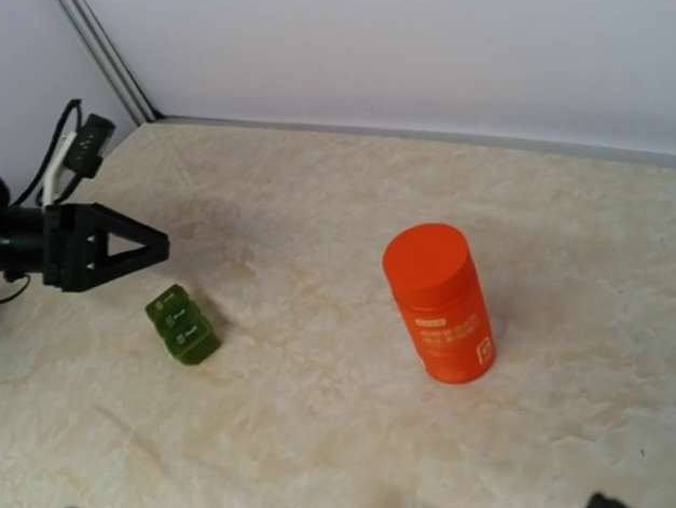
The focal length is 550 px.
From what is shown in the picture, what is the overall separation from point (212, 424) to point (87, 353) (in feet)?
0.645

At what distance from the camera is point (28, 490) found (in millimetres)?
426

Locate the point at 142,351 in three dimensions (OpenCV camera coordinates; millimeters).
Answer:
(-185, 92, 501)

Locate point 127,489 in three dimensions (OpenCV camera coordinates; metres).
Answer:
(-0.165, 0.185, 0.396)

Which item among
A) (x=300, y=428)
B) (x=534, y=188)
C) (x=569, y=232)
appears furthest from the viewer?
(x=534, y=188)

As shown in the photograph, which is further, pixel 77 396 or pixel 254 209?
pixel 254 209

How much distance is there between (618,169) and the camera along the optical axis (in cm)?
45.2

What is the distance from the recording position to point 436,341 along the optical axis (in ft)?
1.088

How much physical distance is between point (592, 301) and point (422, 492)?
18.0 centimetres

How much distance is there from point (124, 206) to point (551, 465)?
615mm

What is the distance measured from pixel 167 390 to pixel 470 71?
41.7 cm

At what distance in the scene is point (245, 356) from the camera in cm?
45.3

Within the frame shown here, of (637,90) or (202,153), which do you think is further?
(202,153)

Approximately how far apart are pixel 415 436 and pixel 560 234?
0.201 meters

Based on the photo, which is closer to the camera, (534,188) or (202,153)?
(534,188)

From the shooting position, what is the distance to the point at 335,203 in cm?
55.5

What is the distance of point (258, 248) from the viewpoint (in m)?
0.549

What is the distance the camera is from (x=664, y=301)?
35.2 centimetres

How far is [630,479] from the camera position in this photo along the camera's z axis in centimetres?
28.3

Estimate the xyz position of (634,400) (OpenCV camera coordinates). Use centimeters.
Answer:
(18.6, 9.2, 31.4)

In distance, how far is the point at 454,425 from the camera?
1.143 ft

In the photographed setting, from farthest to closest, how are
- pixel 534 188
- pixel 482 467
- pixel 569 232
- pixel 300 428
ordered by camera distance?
pixel 534 188 > pixel 569 232 > pixel 300 428 > pixel 482 467

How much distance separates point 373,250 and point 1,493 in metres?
0.411
